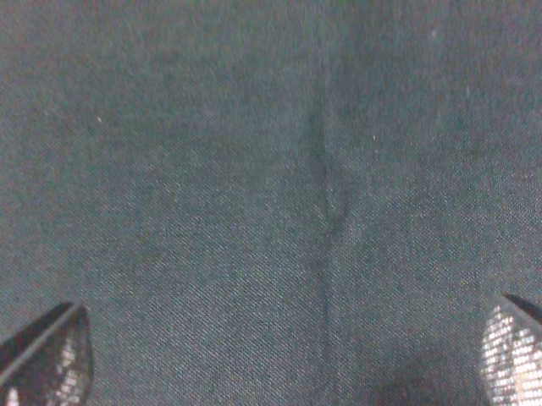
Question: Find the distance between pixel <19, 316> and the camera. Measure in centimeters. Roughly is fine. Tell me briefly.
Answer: I'd estimate 30 centimeters.

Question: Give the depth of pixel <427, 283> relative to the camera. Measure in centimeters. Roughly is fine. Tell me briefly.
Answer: Looks like 31 centimeters.

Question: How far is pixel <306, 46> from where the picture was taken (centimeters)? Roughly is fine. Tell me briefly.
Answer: That's 33 centimeters.

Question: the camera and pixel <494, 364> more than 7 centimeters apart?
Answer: Yes

